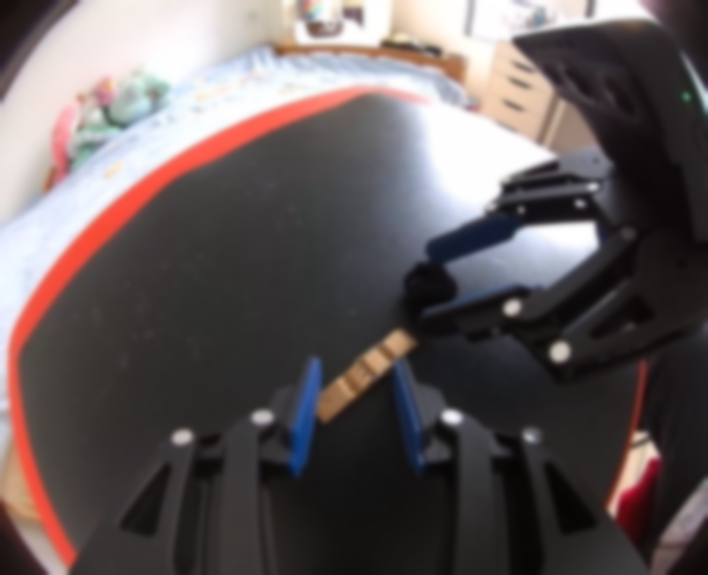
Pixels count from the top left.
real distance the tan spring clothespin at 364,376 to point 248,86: 101.6 cm
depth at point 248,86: 66.6 cm
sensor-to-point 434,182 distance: 21.3 cm
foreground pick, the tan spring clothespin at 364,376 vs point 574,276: point 574,276
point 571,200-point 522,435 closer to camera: point 522,435
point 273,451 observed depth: 6.5 cm
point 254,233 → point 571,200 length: 19.3 cm
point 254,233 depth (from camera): 17.6 cm
